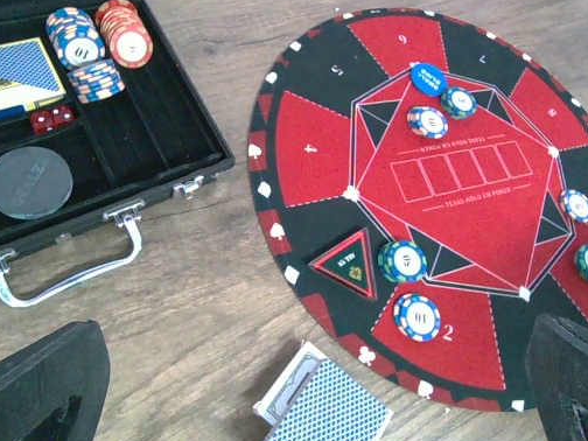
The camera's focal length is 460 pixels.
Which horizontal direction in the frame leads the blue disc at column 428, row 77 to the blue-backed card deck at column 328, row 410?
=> Left
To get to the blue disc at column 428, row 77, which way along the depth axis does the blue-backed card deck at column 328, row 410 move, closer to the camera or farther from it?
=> Farther
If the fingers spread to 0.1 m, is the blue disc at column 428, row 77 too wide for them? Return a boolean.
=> False
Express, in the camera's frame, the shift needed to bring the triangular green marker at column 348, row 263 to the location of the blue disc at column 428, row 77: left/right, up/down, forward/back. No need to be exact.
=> Right: 0.11 m, up: 0.20 m, forward: 0.14 m
